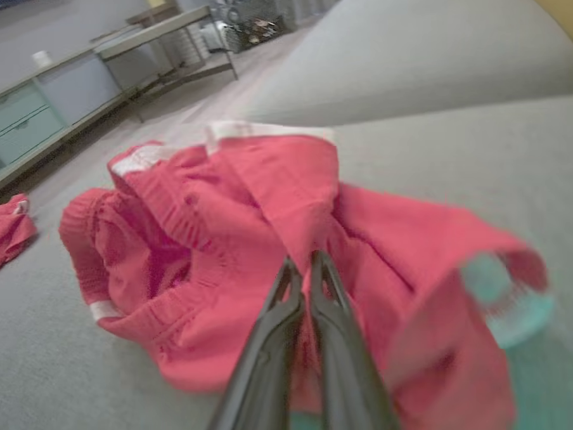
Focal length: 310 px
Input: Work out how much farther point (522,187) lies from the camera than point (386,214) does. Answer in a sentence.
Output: With point (386,214) set to zero depth, point (522,187) sits at 2.2 inches.
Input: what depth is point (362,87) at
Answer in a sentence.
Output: The distance between the camera and point (362,87) comes out to 19.5 inches.
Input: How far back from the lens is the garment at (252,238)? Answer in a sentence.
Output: Measured from the camera, the garment at (252,238) is 4.9 inches away.
